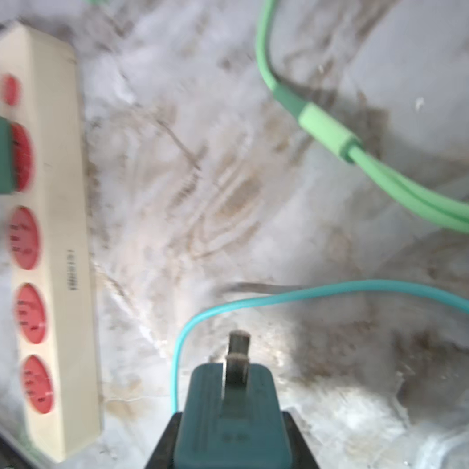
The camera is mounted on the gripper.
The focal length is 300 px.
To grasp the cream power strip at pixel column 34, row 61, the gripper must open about 0.047 meters.
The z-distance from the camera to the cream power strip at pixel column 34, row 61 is 0.163 meters.
